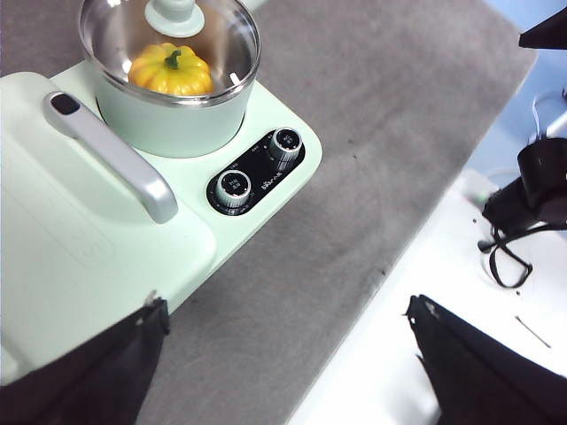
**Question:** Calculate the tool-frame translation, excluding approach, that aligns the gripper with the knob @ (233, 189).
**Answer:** 5.6 centimeters left, then 4.5 centimeters down.

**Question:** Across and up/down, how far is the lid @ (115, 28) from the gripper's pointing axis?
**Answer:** 15.5 centimeters left, then 9.8 centimeters up.

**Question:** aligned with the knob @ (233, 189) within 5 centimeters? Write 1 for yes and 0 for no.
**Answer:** 0

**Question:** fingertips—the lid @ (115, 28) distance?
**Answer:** 34.1 centimeters.

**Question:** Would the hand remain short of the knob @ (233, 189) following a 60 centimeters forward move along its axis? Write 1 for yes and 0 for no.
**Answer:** 0

